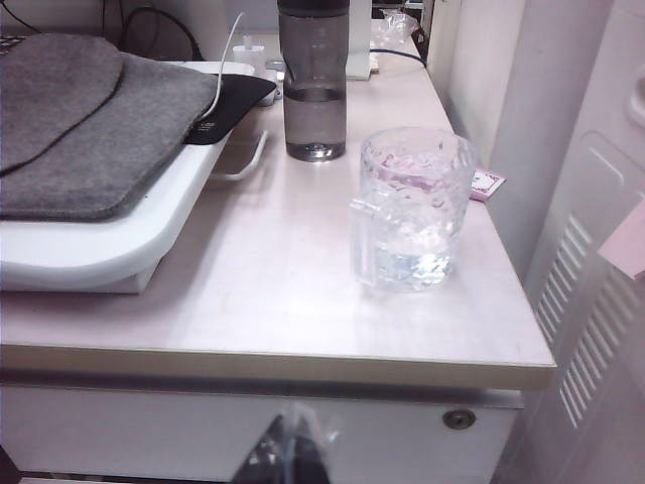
How far away from the fingertips is the white tray at (153, 224)? (Unit: millimetres) A rough figure will do. Write numbers in words. -> Two hundred thirty-five millimetres
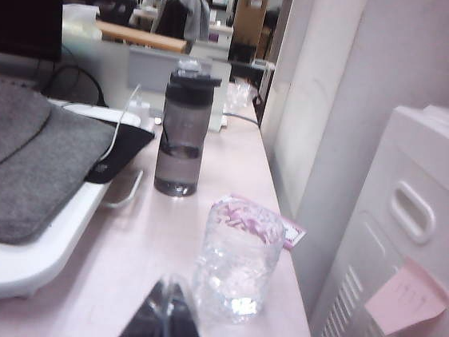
How far away from the fingertips is the plastic mug at (239, 259)? (Unit: millimetres) A rough figure will do. Write numbers in words. -> Two hundred thirty-nine millimetres
